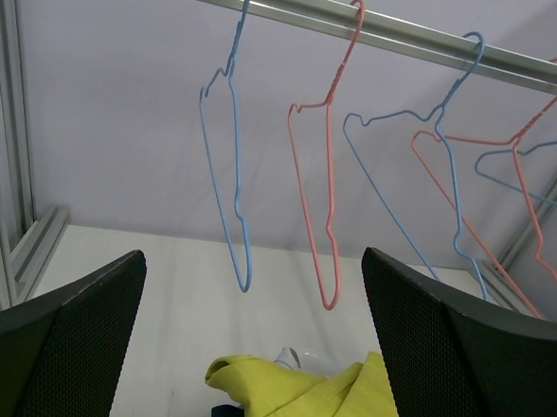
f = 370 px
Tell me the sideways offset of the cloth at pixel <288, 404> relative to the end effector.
2.6 centimetres right
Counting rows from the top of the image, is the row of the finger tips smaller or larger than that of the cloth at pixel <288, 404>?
smaller
